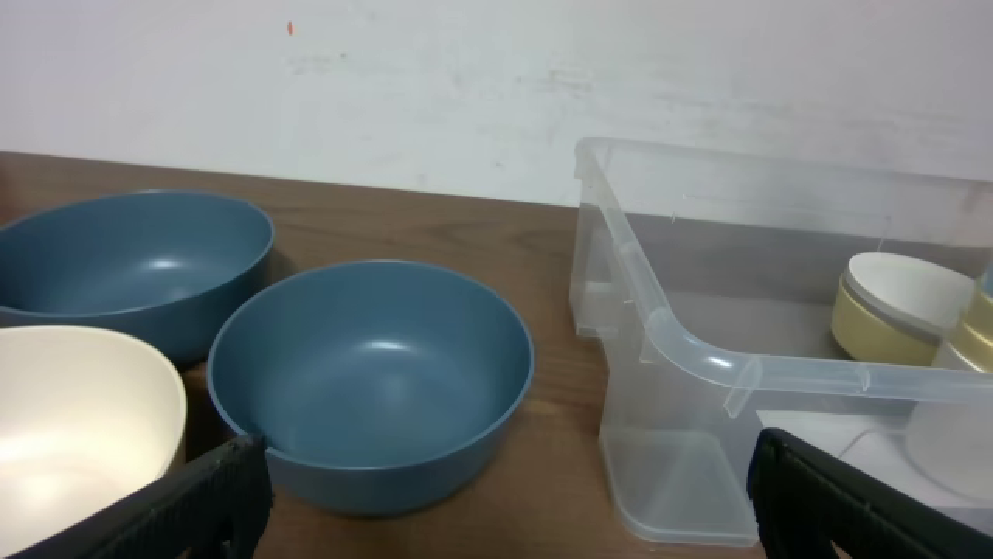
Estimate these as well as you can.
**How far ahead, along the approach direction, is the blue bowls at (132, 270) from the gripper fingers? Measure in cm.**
28.2 cm

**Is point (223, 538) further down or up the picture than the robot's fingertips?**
down

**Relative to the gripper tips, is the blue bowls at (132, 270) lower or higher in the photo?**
higher

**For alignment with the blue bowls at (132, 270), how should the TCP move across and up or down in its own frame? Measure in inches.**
11.3 in left, then 3.6 in down

